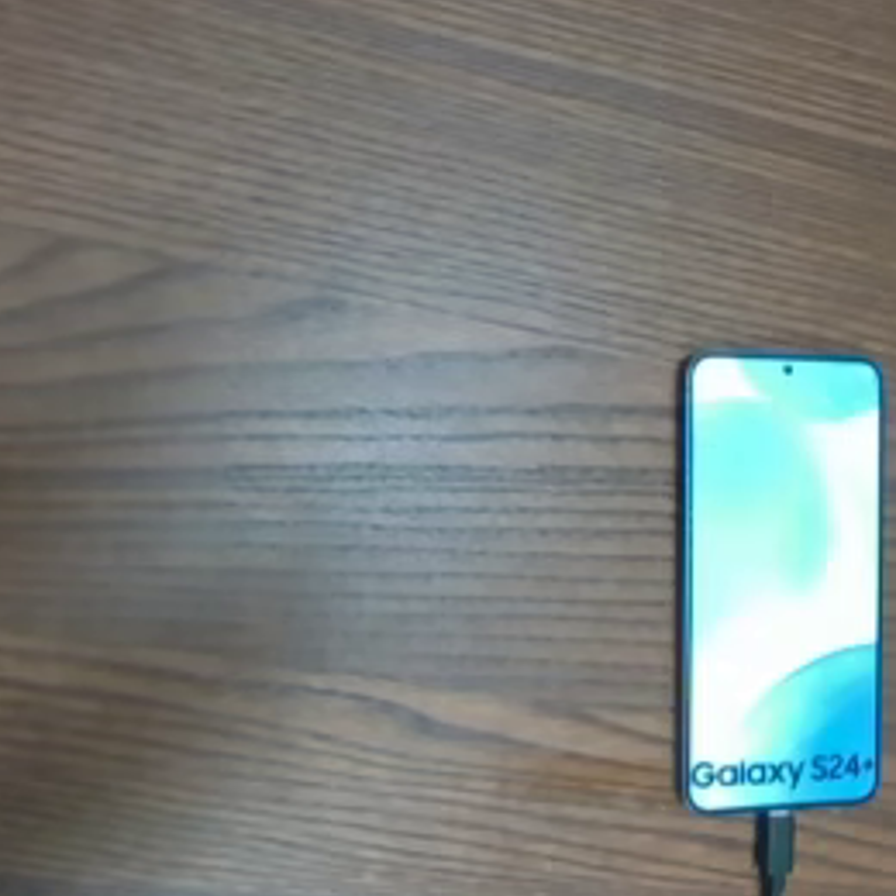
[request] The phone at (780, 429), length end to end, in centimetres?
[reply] close to 15.7 cm
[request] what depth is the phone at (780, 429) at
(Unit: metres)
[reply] Roughly 0.387 m from the viewpoint.
